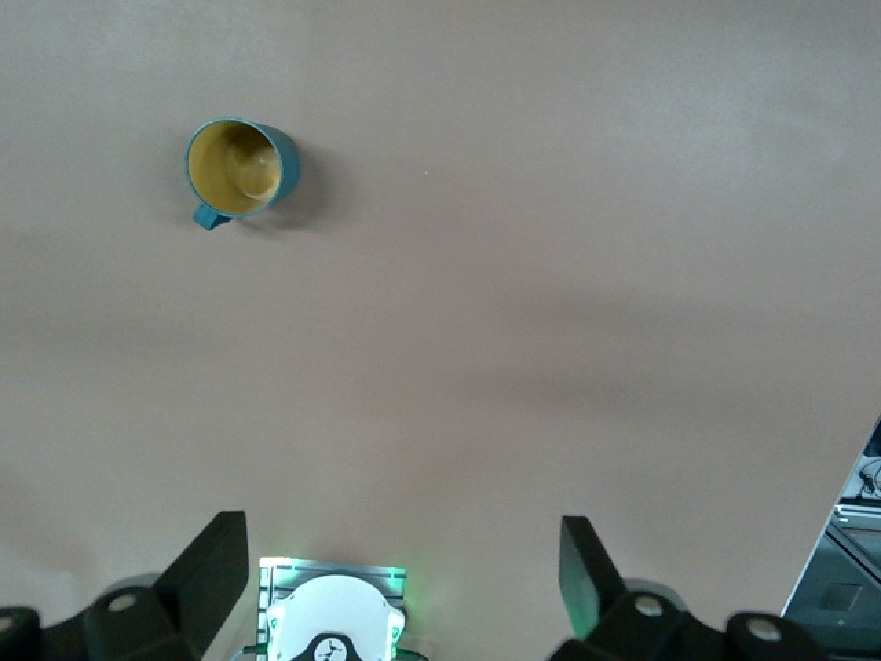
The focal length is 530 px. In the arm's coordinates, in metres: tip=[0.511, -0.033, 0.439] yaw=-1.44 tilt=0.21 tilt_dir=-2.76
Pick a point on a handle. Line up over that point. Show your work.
Handle: pixel (207, 216)
Going straight down, the gripper lands at: (408, 263)
Error right in the image: about -0.182 m
Error up in the image: about 0.060 m
Image right, in the arm's axes = (cos(yaw), sin(yaw)) = (cos(-1.44), sin(-1.44)) = (0.130, -0.991)
Image up, in the arm's axes = (-sin(yaw), cos(yaw)) = (0.991, 0.130)
Move = error right * image right + error up * image up = -0.182 * (0.130, -0.991) + 0.060 * (0.991, 0.130) = (0.036, 0.188) m
Goal = tip + move = (0.511, -0.033) + (0.036, 0.188) = (0.547, 0.155) m
Distance to move = sqrt(0.036^2 + 0.188^2) = 0.191 m
Lined up already (within 0.02 m)? 0.191 >= 0.02, so no
